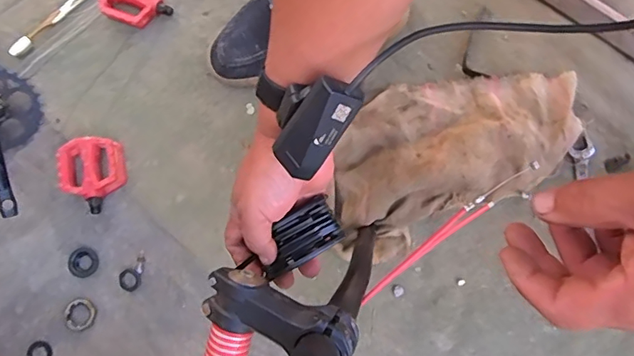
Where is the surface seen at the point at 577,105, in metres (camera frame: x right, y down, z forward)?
(0.329, -0.092, 0.632)

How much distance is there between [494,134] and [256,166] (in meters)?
0.35

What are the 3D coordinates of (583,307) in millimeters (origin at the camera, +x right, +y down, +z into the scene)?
(127, 62, 239)

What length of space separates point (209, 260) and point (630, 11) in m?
0.63

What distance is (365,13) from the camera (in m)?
0.30

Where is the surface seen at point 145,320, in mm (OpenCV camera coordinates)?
(-205, 171, 598)

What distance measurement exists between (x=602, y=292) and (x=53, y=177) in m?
0.62

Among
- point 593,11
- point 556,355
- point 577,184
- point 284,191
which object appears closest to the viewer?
point 577,184

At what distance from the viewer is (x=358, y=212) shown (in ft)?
1.92

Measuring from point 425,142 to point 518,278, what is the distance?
0.37 m

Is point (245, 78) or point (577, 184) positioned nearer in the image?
point (577, 184)

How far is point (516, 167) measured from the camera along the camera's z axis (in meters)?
0.61

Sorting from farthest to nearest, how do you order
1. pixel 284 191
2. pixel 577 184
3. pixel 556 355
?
pixel 556 355 → pixel 284 191 → pixel 577 184

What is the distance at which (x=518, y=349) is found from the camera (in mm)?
585

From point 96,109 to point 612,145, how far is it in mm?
667

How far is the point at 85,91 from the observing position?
674 mm

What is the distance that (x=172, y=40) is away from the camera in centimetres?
68.2

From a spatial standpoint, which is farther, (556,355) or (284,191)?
(556,355)

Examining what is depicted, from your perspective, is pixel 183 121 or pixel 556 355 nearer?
pixel 556 355

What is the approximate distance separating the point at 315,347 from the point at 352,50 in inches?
7.93

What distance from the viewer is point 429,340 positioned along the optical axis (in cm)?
59.1

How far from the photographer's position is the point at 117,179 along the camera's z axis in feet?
2.04

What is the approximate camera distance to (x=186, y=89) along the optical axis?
2.183 feet
